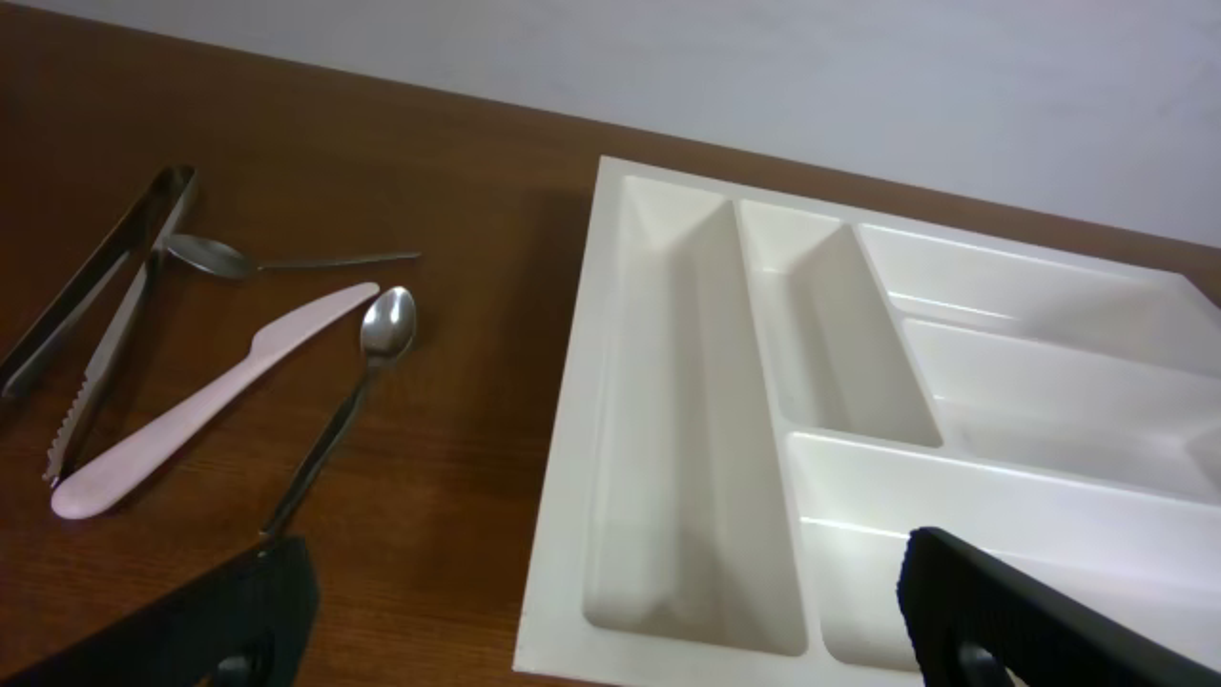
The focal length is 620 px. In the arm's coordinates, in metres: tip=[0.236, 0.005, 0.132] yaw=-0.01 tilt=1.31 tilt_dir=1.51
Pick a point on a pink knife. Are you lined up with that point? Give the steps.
Pink knife: at (117, 470)
Where the gripper would land if it went straight down: below the picture
Error right in the picture ≈ -0.166 m
Error up in the picture ≈ 0.094 m
Picture right, in the arm's axes = (cos(yaw), sin(yaw)) = (cos(-0.01), sin(-0.01)) = (1.000, -0.010)
Picture up, in the arm's axes = (-sin(yaw), cos(yaw)) = (0.010, 1.000)
Move = error right × picture right + error up × picture up = -0.166 × (1.000, -0.010) + 0.094 × (0.010, 1.000) = (-0.165, 0.096) m
Target = tip + move = (0.236, 0.005) + (-0.165, 0.096) = (0.071, 0.101) m
Length of the move = √((-0.165)² + 0.096²) = 0.191 m
Lined up (within 0.02 m)? 0.191 ≥ 0.02, so no
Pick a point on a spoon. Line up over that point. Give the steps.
Spoon: at (388, 327)
Where the gripper would land if it went straight down: below the picture
Error right in the picture ≈ -0.088 m
Error up in the picture ≈ 0.186 m
Picture right, in the arm's axes = (cos(yaw), sin(yaw)) = (cos(-0.01), sin(-0.01)) = (1.000, -0.010)
Picture up, in the arm's axes = (-sin(yaw), cos(yaw)) = (0.010, 1.000)
Move = error right × picture right + error up × picture up = -0.088 × (1.000, -0.010) + 0.186 × (0.010, 1.000) = (-0.086, 0.187) m
Target = tip + move = (0.236, 0.005) + (-0.086, 0.187) = (0.150, 0.192) m
Length of the move = √((-0.086)² + 0.187²) = 0.206 m
Lined up already (within 0.02 m)? 0.206 ≥ 0.02, so no
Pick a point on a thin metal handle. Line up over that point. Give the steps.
Thin metal handle: at (336, 428)
Where the gripper would land if it went straight down: below the picture
Error right in the picture ≈ -0.097 m
Error up in the picture ≈ 0.132 m
Picture right, in the arm's axes = (cos(yaw), sin(yaw)) = (cos(-0.01), sin(-0.01)) = (1.000, -0.010)
Picture up, in the arm's axes = (-sin(yaw), cos(yaw)) = (0.010, 1.000)
Move = error right × picture right + error up × picture up = -0.097 × (1.000, -0.010) + 0.132 × (0.010, 1.000) = (-0.096, 0.133) m
Target = tip + move = (0.236, 0.005) + (-0.096, 0.133) = (0.140, 0.138) m
Length of the move = √((-0.096)² + 0.133²) = 0.164 m
Lined up already (within 0.02 m)? 0.164 ≥ 0.02, so no
